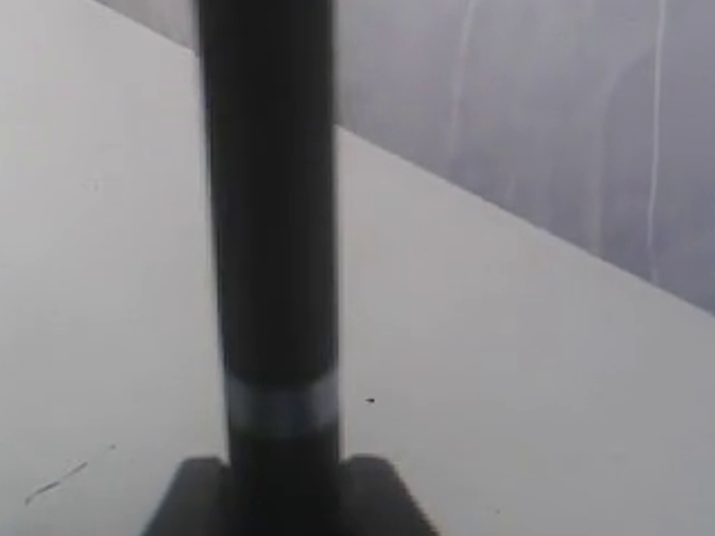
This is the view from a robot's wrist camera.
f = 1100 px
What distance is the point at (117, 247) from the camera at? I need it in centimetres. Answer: 56.5 cm
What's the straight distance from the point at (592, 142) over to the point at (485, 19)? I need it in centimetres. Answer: 9.8 cm
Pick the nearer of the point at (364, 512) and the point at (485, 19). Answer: the point at (364, 512)
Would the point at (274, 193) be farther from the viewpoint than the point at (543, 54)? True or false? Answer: false
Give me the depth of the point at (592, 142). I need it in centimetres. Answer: 61.1 cm
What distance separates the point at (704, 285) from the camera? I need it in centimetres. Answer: 58.7 cm
